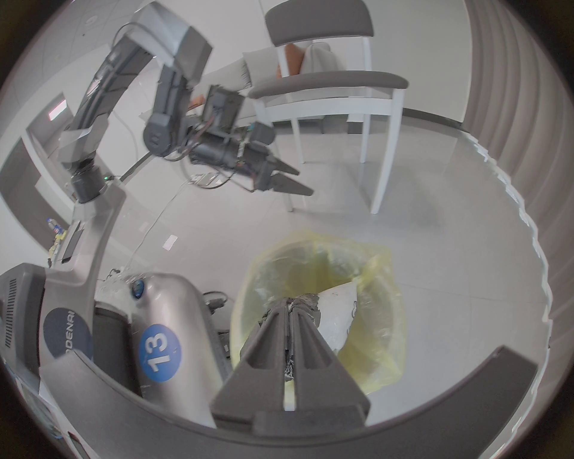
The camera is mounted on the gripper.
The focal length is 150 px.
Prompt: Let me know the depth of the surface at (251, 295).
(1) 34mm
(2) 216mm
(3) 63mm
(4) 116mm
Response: 2

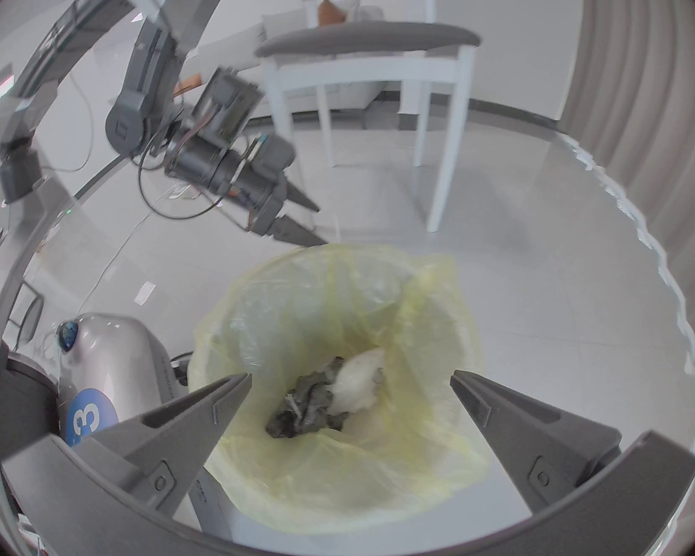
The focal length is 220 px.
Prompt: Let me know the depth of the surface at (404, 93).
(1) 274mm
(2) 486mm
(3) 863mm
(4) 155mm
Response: 3

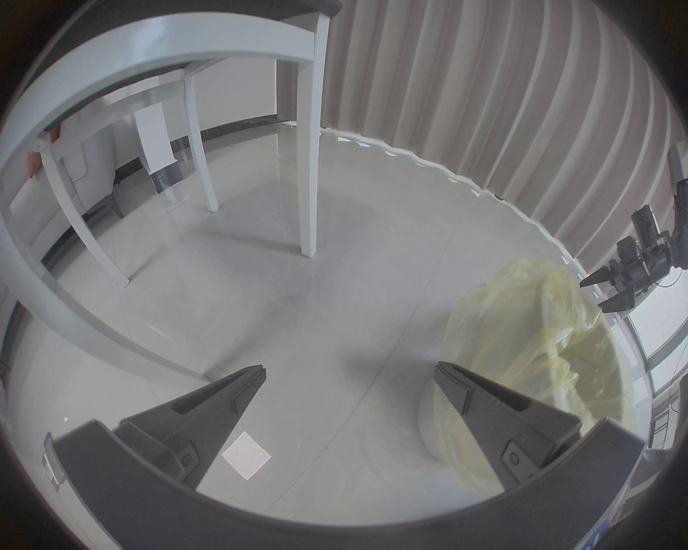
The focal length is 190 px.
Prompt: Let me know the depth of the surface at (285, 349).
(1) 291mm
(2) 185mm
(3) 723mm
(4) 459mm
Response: 1

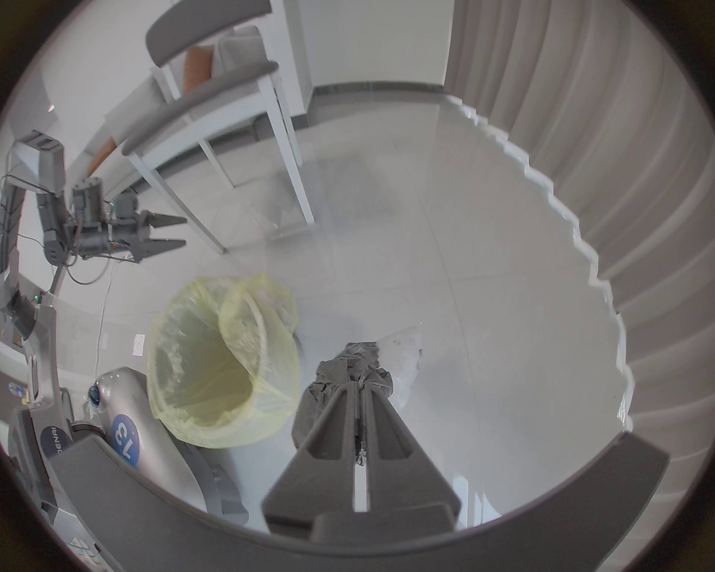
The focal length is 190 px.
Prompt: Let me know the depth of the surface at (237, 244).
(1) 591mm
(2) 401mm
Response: 1

